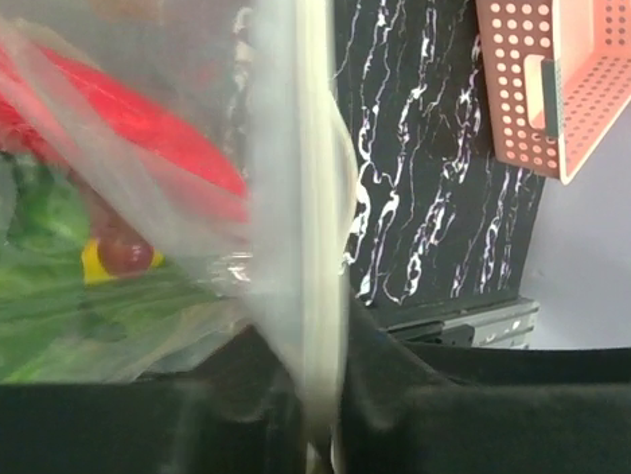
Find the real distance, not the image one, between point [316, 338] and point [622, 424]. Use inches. 2.6 inches.
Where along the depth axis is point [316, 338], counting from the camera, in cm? 9.6 centimeters.
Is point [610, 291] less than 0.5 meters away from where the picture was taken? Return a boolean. False
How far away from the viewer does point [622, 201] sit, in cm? 74.4 centimeters.
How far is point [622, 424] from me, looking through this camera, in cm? 3.2 centimeters.
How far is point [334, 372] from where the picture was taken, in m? 0.093 meters.
